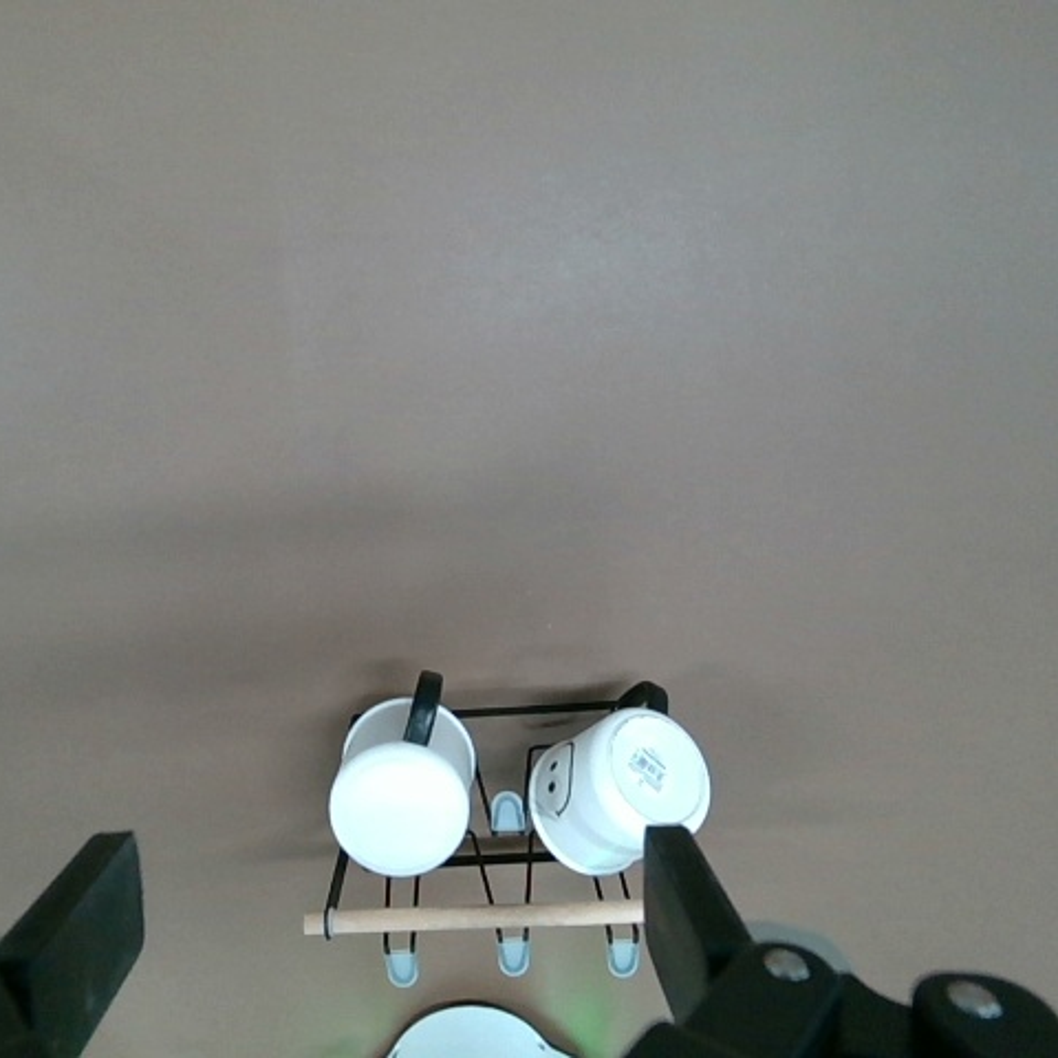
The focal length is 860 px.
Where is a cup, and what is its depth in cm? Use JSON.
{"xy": [633, 772], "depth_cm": 52.4}
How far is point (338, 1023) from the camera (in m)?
0.72
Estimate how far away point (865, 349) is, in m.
0.60
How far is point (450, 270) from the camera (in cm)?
59.5
